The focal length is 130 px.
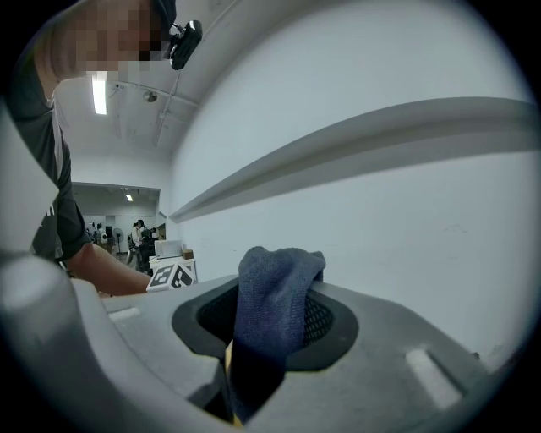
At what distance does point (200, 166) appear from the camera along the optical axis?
3.500ft

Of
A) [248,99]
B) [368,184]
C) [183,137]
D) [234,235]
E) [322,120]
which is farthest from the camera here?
[183,137]

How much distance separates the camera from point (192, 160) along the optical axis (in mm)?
1261

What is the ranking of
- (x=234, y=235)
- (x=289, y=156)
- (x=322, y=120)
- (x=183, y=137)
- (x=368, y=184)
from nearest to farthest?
(x=322, y=120) < (x=368, y=184) < (x=289, y=156) < (x=234, y=235) < (x=183, y=137)

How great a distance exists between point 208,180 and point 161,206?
2.212 m

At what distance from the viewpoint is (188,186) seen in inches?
50.48

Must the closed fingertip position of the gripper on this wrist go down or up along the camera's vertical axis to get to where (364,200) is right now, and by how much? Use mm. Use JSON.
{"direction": "up", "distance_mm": 104}

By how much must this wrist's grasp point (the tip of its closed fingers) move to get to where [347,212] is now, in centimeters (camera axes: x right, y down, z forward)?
(33.1, -5.7, 37.0)

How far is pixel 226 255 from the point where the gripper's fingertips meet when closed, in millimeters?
1053

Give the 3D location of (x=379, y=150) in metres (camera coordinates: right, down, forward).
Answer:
(0.444, -0.250, 0.380)

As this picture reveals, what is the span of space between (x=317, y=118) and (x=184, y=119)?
2414 mm

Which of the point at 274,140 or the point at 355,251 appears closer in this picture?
the point at 355,251

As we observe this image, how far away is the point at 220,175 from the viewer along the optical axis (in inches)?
31.85

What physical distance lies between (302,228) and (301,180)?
0.239 metres

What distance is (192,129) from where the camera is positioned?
4.648ft

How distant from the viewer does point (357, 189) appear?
0.447m

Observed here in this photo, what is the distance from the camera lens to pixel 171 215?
79.54 inches

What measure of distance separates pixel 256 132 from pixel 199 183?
76.2 centimetres

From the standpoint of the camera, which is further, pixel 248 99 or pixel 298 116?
pixel 248 99

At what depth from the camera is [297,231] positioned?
2.043 feet

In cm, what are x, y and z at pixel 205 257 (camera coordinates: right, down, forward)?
(-71.1, 49.9, 132.7)

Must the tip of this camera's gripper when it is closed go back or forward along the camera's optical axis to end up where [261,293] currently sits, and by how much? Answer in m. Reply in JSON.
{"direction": "back", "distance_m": 0.021}

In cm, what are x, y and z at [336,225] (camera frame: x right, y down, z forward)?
(29.1, 4.9, 50.2)

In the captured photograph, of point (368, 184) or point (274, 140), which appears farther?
point (274, 140)

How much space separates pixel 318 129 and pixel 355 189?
0.896 ft

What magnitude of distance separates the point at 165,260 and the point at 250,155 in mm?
1791

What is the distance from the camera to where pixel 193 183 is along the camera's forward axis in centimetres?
118.6
